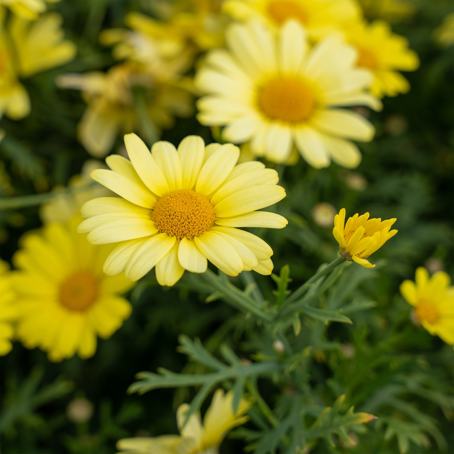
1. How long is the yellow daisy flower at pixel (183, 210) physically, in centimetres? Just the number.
5.7
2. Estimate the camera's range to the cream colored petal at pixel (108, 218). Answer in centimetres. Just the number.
17.2
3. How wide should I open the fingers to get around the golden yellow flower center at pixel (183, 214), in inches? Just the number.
0.7
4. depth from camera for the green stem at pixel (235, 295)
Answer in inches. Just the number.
7.3
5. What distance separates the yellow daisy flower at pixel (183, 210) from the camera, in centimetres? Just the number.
17.7
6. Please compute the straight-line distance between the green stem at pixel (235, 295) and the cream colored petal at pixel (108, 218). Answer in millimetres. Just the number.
44
